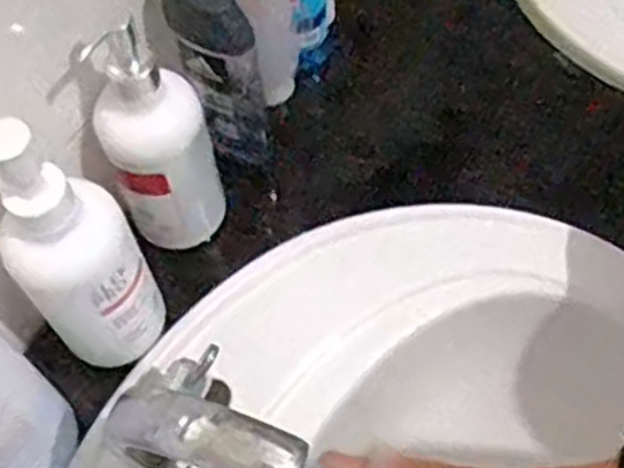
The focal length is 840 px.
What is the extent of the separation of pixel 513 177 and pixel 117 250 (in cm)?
34.3

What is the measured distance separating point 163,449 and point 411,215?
11.10 inches

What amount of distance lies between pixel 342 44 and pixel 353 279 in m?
0.23

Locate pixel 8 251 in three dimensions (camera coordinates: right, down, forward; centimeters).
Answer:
(-16.9, 1.0, 47.0)

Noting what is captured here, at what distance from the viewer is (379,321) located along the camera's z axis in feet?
1.95

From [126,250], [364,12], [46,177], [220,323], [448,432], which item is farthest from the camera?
[364,12]

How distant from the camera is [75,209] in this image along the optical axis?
47.1 cm

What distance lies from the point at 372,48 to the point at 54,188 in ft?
1.20

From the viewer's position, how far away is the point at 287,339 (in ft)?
1.88

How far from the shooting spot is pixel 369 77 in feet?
2.37

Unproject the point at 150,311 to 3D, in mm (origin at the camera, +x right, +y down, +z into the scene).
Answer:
(-108, 52, 564)

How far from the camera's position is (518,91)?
27.82 inches

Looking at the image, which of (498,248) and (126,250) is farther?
(498,248)

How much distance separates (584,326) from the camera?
590 mm

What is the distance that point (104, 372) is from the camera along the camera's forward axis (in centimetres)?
58.5

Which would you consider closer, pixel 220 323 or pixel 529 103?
pixel 220 323

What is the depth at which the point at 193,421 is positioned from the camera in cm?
41.3

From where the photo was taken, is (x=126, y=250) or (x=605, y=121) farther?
(x=605, y=121)

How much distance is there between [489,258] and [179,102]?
0.24m

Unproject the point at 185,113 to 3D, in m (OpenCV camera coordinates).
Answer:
(-0.081, -0.077, 0.539)

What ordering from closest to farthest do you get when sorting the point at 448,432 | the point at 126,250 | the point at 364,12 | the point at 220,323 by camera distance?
the point at 126,250 → the point at 220,323 → the point at 448,432 → the point at 364,12

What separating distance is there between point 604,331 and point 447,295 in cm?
11.1

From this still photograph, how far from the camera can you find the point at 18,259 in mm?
472
